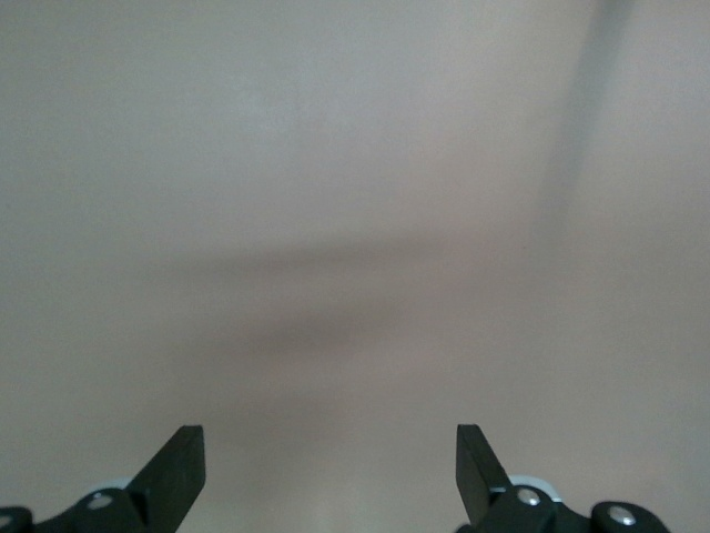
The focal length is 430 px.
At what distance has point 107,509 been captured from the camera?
0.099 metres

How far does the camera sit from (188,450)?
0.137 meters

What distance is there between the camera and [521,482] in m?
0.582

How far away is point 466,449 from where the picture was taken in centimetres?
13.2

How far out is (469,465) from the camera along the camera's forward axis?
12.9 cm
